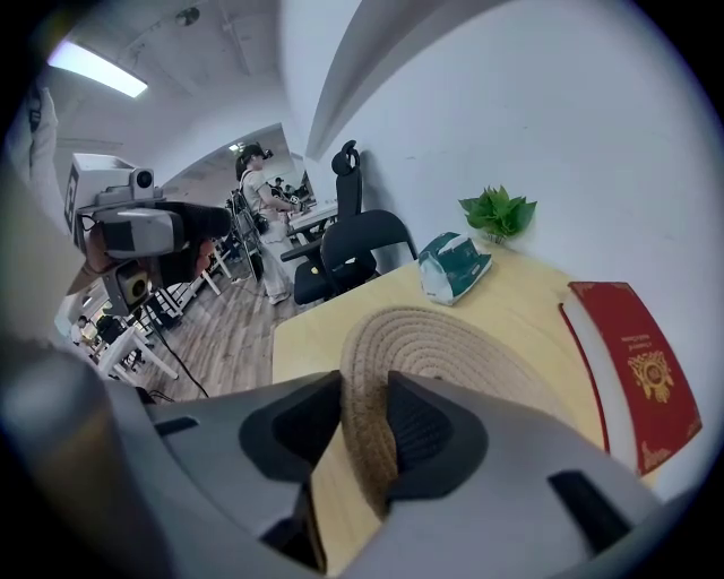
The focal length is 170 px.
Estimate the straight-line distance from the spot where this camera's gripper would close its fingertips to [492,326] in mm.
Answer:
243

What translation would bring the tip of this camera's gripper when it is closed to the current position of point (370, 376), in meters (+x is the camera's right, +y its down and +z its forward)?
(0.011, 0.007, 0.004)

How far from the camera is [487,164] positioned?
32.6 centimetres

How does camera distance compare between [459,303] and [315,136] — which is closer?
[459,303]

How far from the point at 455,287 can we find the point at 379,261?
119.9 cm

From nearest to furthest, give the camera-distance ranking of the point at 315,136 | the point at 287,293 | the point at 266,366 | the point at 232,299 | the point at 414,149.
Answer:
the point at 414,149
the point at 266,366
the point at 315,136
the point at 287,293
the point at 232,299

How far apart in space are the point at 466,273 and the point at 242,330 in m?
2.10

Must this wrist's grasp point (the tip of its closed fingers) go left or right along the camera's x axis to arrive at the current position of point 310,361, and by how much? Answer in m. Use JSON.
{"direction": "left", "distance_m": 0.088}

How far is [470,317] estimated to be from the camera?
257 mm

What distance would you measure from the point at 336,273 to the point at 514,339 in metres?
1.02

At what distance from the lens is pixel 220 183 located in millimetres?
3337

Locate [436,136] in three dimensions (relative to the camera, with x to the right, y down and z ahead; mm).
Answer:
(230, -491, 415)

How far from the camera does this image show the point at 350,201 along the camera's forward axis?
931 mm

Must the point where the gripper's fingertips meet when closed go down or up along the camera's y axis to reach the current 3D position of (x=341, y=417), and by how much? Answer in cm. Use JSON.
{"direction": "down", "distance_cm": 3.1}

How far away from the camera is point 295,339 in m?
0.33

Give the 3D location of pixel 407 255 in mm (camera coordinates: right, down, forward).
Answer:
(250, -196, 954)

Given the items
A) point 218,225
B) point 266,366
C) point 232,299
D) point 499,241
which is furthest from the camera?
point 232,299

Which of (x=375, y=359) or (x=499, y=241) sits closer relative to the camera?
(x=375, y=359)

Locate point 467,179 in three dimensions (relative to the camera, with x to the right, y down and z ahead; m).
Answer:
(0.304, -0.323, 0.406)

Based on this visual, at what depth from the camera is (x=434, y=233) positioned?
0.67 metres

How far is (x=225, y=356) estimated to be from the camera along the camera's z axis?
4.451 feet

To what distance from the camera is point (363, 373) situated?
0.360 feet

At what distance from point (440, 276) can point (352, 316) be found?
18.6 centimetres

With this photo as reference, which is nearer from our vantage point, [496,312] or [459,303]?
[496,312]

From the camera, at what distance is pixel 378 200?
3.346 feet

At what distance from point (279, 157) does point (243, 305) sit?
4.52 m

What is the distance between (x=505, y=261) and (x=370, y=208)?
3.419 feet
